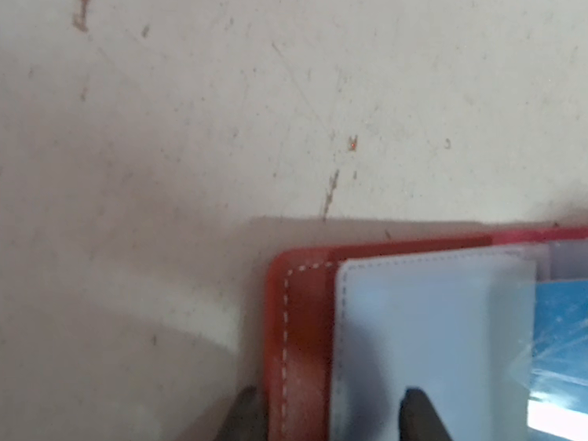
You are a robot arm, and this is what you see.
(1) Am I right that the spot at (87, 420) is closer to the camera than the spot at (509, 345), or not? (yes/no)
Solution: Yes.
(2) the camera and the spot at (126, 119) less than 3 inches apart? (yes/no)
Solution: No.
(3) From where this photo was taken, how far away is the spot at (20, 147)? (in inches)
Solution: Its depth is about 3.3 inches.
